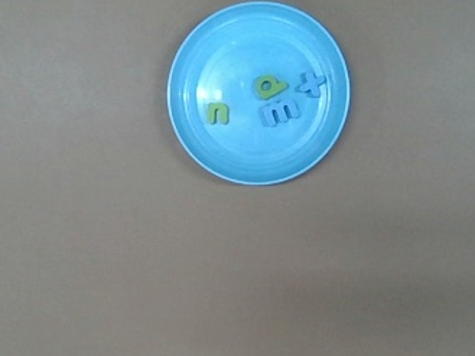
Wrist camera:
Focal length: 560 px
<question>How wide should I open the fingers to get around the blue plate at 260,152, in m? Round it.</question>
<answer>The blue plate at 260,152 is roughly 0.20 m across.</answer>
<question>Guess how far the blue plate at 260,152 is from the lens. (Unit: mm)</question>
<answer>The distance between the lens and the blue plate at 260,152 is 633 mm.</answer>
